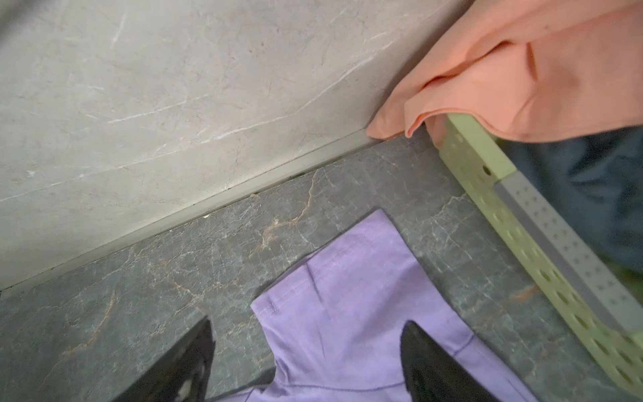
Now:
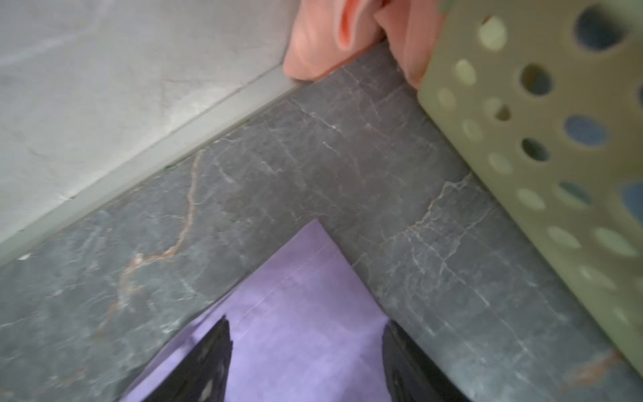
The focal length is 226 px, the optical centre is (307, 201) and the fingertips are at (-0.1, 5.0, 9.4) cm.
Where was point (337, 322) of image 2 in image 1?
[389, 261]
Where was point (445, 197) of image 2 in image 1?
[451, 204]
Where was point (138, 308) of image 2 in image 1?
[273, 248]
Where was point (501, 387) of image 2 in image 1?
[476, 300]
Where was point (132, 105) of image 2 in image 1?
[287, 143]
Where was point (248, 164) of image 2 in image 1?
[344, 178]
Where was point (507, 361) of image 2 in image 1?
[479, 287]
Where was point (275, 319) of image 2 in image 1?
[355, 257]
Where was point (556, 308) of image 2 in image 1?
[506, 262]
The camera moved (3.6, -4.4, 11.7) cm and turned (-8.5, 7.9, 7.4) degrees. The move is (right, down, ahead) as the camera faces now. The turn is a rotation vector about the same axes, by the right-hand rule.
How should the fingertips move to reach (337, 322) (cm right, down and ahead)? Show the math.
Same point in image 1: (389, 261)
Lens distortion: small
Without the rotation = (389, 261) rotated by (8.5, -7.9, -7.4) degrees = (358, 216)
Shift in y = 216 - 322 = -106 px
Pixels from centre = 216 - 201 = 15 px
Depth = (focal length * move down - pixels from centre * move ahead) / shift = (226 * (-4.4) - 15 * 11.7) / (-106) = (-994.4 - 175.5) / (-106) = -1169.9 / (-106) = 11.0 cm
Right of the camera ~ 1.4 cm
Down from the camera ~ 5.5 cm
Offset = (right, down, depth) - fingertips = (1.4, 5.5, 11.0) - (-0.1, 5.0, 9.4) = (1.5, 0.5, 1.6) cm
Would closing now pinch that exact spot? maybe
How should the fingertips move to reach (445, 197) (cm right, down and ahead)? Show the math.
Same point in image 1: (451, 204)
Lens distortion: small
Without the rotation = (451, 204) rotated by (8.5, -7.9, -7.4) degrees = (409, 156)
Shift in y = 156 - 197 = -41 px
Pixels from centre = 156 - 201 = -45 px
Depth = (focal length * move down - pixels from centre * move ahead) / shift = (226 * (-4.4) - (-45) * 11.7) / (-41) = (-994.4 - (-526.5)) / (-41) = -467.9 / (-41) = 11.4 cm
Right of the camera = (x - centre x) * depth / focal length = (445 - 307) * 11.4 / 226 = 7.0 cm
Down from the camera = (y - centre y) * depth / focal length = (197 - 201) * 11.4 / 226 = -0.2 cm
Offset = (right, down, depth) - fingertips = (7.0, -0.2, 11.4) - (-0.1, 5.0, 9.4) = (7.1, -5.2, 2.0) cm
Would closing now pinch that exact spot? no
